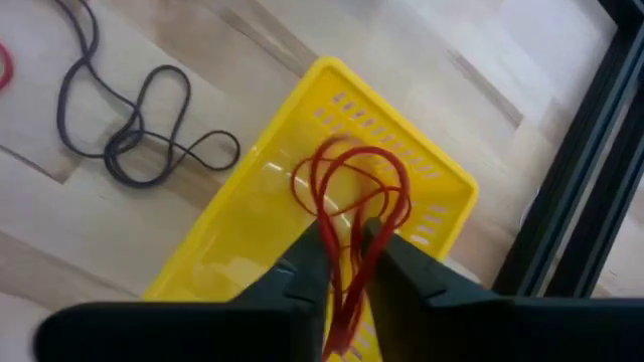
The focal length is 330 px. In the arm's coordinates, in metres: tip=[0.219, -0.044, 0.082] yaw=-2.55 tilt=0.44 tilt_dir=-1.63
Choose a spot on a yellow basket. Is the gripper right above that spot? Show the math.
Yellow basket: at (254, 220)
Going straight down, the gripper lands at: (296, 207)
Error right in the image ≈ -0.026 m
Error up in the image ≈ -0.008 m
Image right, in the arm's axes = (cos(yaw), sin(yaw)) = (cos(-2.55), sin(-2.55)) = (-0.830, -0.558)
Image up, in the arm's axes = (-sin(yaw), cos(yaw)) = (0.558, -0.830)
Move = error right * image right + error up * image up = -0.026 * (-0.830, -0.558) + (-0.008) * (0.558, -0.830) = (0.017, 0.021) m
New position = tip + move = (0.219, -0.044) + (0.017, 0.021) = (0.236, -0.023) m
Distance to move = sqrt(0.017^2 + 0.021^2) = 0.027 m
Lined up (within 0.02 m)? 0.027 >= 0.02, so no
